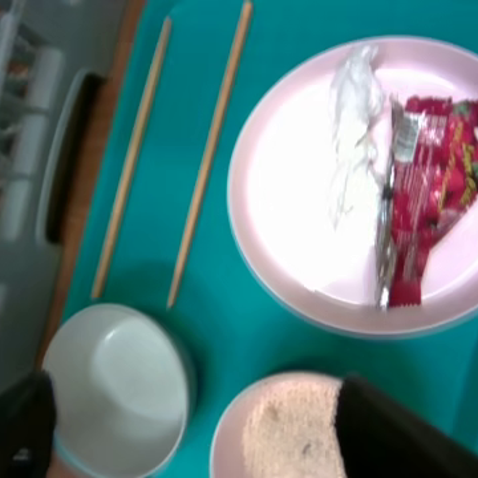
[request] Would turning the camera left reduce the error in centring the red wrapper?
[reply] No
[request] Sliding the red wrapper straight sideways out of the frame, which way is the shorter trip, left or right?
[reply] Right
